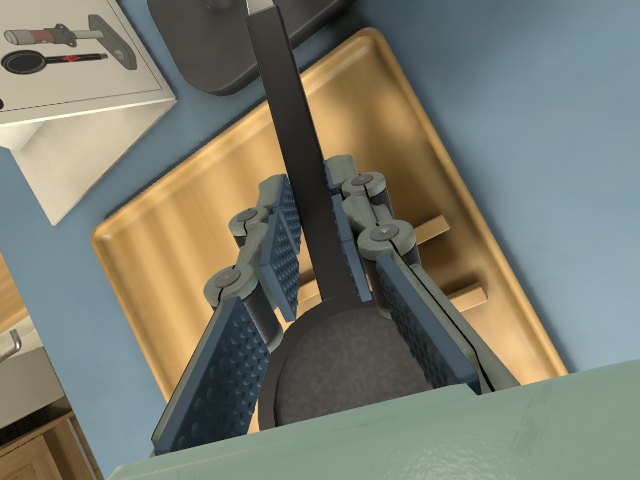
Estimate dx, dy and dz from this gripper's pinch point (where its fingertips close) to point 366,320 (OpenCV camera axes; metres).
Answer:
(0.023, 0.048, 0.007)

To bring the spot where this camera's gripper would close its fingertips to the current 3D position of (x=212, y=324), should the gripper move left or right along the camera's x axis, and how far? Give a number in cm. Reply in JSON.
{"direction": "left", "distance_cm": 2.4}

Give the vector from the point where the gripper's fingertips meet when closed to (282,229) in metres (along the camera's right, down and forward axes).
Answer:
(-0.011, 0.009, -0.023)

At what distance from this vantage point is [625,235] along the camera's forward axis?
238mm

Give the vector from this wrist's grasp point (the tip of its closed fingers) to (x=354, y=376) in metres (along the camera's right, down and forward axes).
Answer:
(0.018, 0.072, 0.005)

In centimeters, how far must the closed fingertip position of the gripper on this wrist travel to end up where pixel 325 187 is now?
1.7

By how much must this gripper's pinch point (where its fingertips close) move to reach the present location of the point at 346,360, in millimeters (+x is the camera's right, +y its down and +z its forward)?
(14, 66, 7)

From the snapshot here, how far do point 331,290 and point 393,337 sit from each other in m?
0.03

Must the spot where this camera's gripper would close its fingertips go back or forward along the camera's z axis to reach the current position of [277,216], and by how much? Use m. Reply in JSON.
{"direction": "back", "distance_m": 0.024}

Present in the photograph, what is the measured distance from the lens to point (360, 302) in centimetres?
17.4

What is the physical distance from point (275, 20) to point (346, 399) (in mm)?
180

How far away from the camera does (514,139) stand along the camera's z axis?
253 millimetres

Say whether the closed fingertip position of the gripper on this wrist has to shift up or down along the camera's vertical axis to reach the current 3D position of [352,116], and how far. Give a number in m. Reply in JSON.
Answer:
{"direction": "up", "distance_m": 0.073}

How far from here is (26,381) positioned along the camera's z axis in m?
1.55

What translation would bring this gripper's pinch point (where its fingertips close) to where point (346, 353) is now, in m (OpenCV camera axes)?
(0.014, 0.063, 0.007)

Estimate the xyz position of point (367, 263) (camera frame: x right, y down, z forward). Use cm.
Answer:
(1.3, 0.7, 11.2)

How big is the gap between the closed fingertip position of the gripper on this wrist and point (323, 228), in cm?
1.4

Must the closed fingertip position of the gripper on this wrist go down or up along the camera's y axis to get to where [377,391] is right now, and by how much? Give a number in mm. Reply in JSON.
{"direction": "down", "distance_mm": 78}

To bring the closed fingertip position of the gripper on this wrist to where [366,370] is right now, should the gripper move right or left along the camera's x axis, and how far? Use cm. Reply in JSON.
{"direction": "right", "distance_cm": 2.3}
